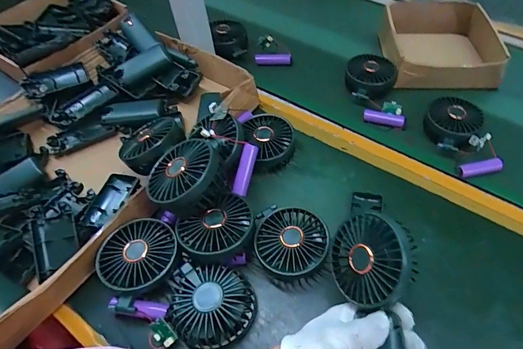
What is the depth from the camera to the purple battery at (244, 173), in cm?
44.6
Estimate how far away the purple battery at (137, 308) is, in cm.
39.4
